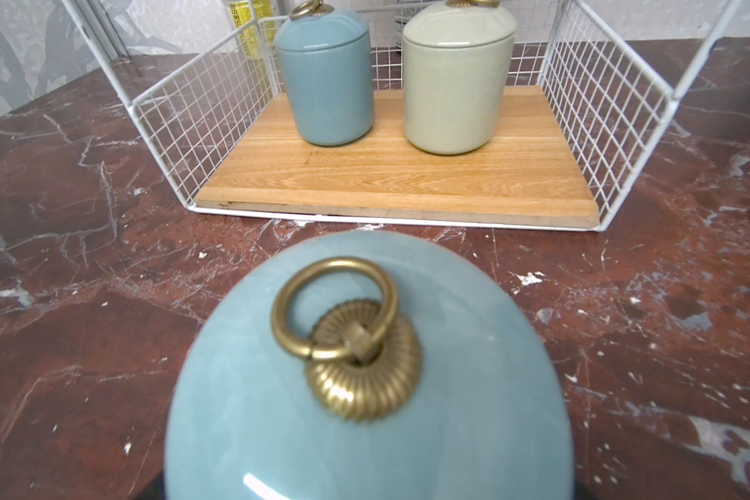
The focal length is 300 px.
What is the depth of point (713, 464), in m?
0.119
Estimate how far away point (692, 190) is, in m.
0.213
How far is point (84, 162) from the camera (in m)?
0.331
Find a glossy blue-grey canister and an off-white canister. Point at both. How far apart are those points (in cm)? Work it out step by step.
Glossy blue-grey canister: pixel (322, 41), depth ≈ 21.8 cm
Off-white canister: pixel (457, 38), depth ≈ 19.0 cm
Offset in the image plane ≈ 9.0 cm
Depth offset = 21.8 − 19.0 = 2.8 cm
Straight-line distance = √(offset in the image plane² + depth offset²) = √(9.0² + 2.8²) = 9.4 cm
